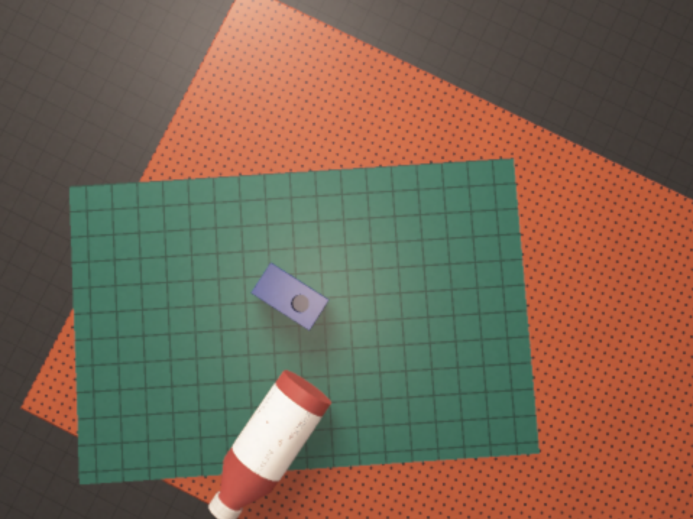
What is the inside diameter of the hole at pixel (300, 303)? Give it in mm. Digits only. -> 18
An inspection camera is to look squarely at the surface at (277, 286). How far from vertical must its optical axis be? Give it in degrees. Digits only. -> 0
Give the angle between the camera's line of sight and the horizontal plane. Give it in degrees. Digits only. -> 86
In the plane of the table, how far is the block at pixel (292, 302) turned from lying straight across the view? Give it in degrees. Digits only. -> 33
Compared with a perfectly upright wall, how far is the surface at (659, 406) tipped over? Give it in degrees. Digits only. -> 90
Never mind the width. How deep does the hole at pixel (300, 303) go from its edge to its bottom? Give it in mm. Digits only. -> 26
